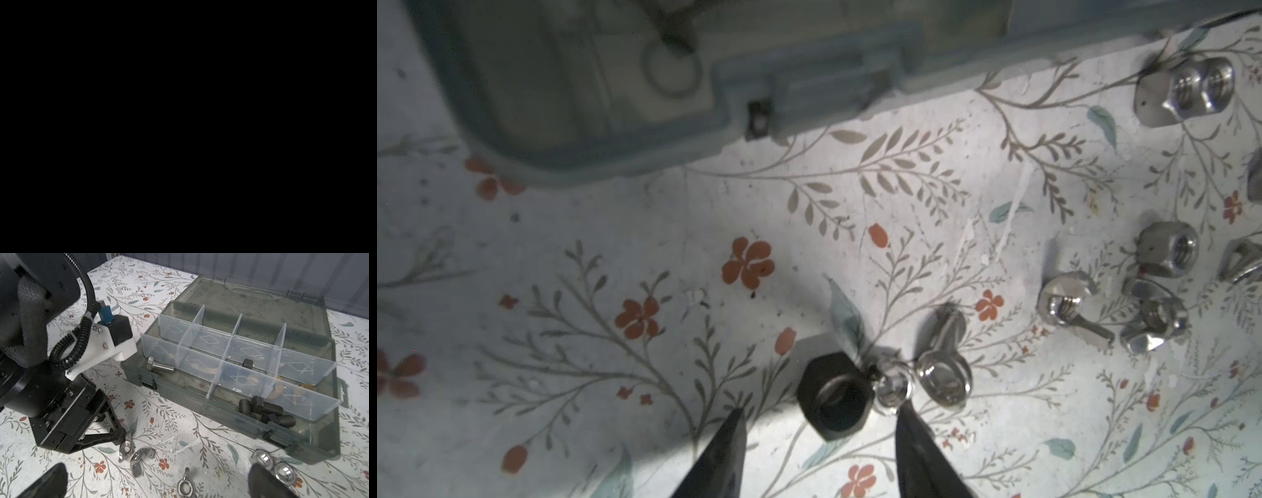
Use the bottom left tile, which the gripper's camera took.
distance, fingertips to the silver bolt located at (x=161, y=365)	0.242 m
